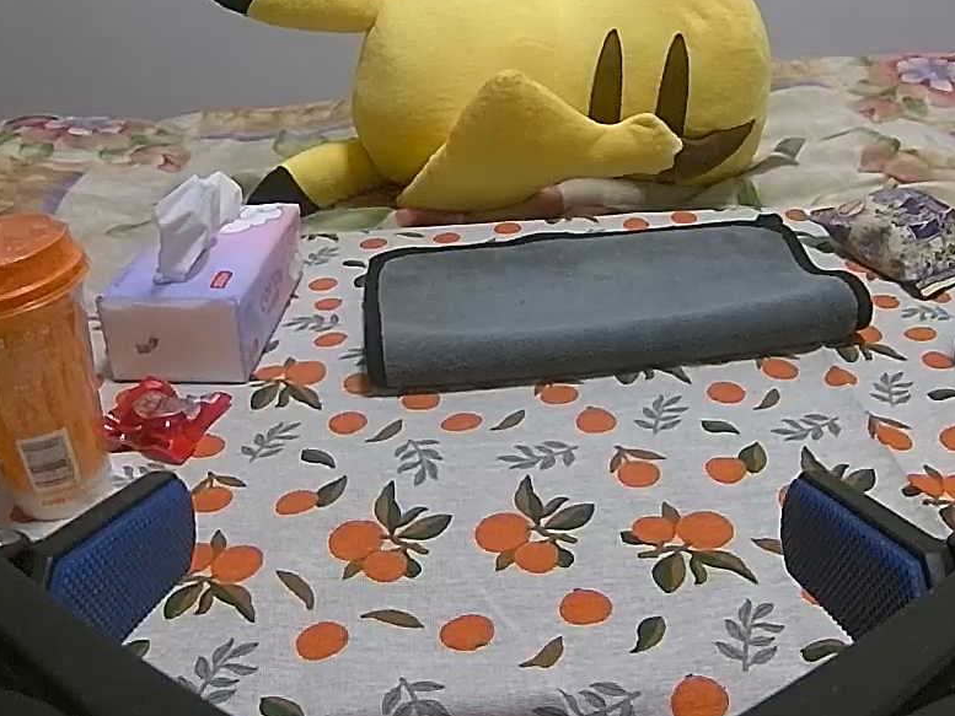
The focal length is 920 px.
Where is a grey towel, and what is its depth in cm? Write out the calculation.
Location: (609, 303)
Edge pixels: (362, 325), (859, 278)
Apparent span = √((859 - 362)² + (325 - 278)²) = 499 px
Actual span ≈ 30.3 cm
Distance = focal length · actual span / apparent span = 920 · 30.3 / 499 = 55.9 cm
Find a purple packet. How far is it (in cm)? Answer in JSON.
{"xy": [911, 233], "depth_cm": 60.6}
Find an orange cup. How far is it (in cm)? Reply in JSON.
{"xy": [12, 358], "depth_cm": 35.8}
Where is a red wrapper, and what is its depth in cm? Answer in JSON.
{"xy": [159, 414], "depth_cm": 45.9}
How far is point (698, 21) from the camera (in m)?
0.769
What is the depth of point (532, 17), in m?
0.778
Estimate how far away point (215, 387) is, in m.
0.510
